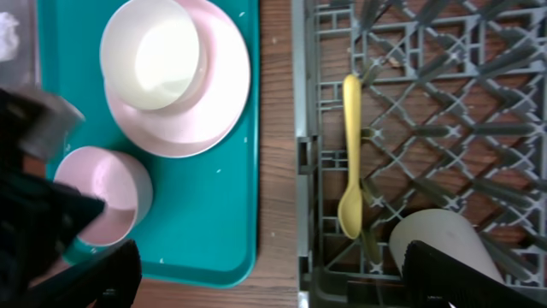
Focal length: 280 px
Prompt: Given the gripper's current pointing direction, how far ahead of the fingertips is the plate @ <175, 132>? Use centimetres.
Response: 25.0 centimetres more.

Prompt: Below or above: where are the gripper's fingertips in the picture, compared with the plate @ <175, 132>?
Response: In the picture, the gripper's fingertips are below the plate @ <175, 132>.

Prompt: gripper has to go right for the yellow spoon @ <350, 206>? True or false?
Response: true

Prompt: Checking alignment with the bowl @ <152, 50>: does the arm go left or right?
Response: Pretty sure it's left.

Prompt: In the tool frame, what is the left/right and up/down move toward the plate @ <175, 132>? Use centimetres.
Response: It's 12.0 centimetres left and 4.8 centimetres down.

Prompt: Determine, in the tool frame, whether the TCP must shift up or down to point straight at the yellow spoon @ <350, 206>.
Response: Move down.

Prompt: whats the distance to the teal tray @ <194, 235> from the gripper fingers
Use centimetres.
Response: It's 28.4 centimetres.

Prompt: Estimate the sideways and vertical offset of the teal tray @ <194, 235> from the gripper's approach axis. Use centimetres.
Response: It's 9.9 centimetres left and 17.1 centimetres down.

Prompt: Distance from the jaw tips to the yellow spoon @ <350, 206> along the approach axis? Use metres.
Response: 0.150 metres along the approach axis.

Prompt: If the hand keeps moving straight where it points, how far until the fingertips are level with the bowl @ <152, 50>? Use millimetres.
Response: Around 290 millimetres to go.

